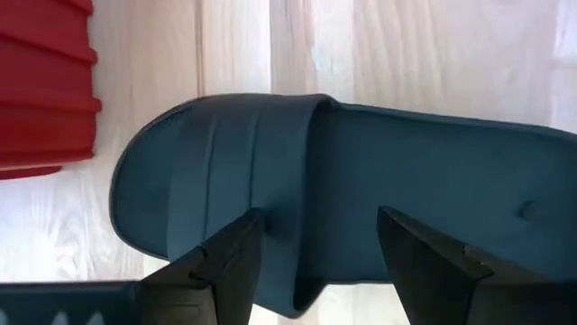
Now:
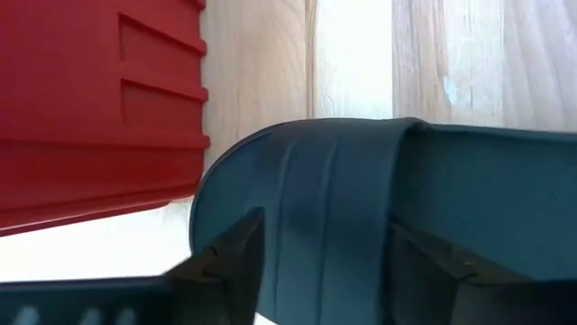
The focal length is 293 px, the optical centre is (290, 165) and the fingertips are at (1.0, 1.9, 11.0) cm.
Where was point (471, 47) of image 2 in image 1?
[330, 21]
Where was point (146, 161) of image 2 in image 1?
[23, 120]
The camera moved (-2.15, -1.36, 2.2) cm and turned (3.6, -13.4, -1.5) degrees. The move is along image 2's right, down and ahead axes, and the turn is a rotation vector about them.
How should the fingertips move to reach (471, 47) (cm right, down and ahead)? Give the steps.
Match in image 1: (330, 21)
Lens distortion: small
Corrected for the turn = (330, 21) rotated by (-3.6, 13.4, 1.5) degrees = (405, 37)
Parallax in x = 405 - 471 = -66 px
Pixels from centre = 405 - 290 = 115 px
Depth = (focal length · move right - pixels from centre · move ahead) / parallax = (293 · (-2.15) - 115 · 2.2) / (-66) = (-629.95 - 253) / (-66) = -882.95 / (-66) = 13.4 cm
Right of the camera ≈ 8.4 cm
Down from the camera ≈ -5.5 cm
From the fingertips = (right, down, depth) - fingertips = (8.4, -5.5, 13.4) - (1.0, 1.9, 11.0) = (7.4, -7.4, 2.4) cm
If I closed now, would that point be between the fingertips? no
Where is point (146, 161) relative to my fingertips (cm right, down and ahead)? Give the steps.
Match in image 1: (23, 120)
Lens distortion: small
Corrected for the turn = (23, 120) rotated by (-3.6, 13.4, 1.5) degrees = (130, 139)
Parallax in y = 139 - 161 = -22 px
Pixels from centre = 139 - 165 = -26 px
Depth = (focal length · move down - pixels from centre · move ahead) / parallax = (293 · (-1.36) - (-26) · 2.2) / (-22) = (-398.48 - (-57.2)) / (-22) = -341.28 / (-22) = 15.5 cm
Right of the camera = (x - centre x) · depth / focal length = (146 - 290) · 15.5 / 293 = -7.6 cm
Down from the camera = (y - centre y) · depth / focal length = (161 - 165) · 15.5 / 293 = -0.2 cm
From the fingertips = (right, down, depth) - fingertips = (-7.6, -0.2, 15.5) - (1.0, 1.9, 11.0) = (-8.6, -2.1, 4.5) cm
If I closed now, would that point be between the fingertips? no
